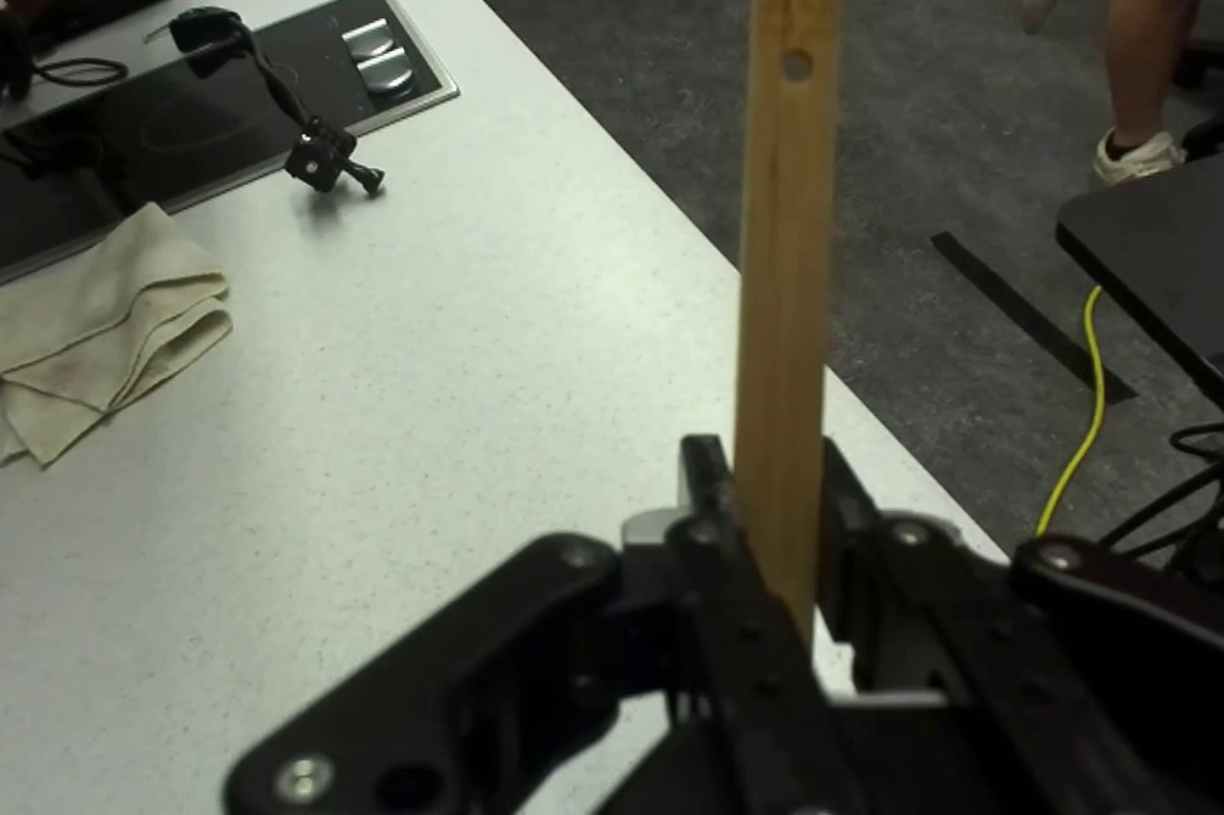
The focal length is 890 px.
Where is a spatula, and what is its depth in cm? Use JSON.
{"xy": [787, 242], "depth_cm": 14.1}
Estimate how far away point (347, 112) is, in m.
0.704
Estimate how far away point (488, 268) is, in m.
0.523
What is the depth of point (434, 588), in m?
0.375
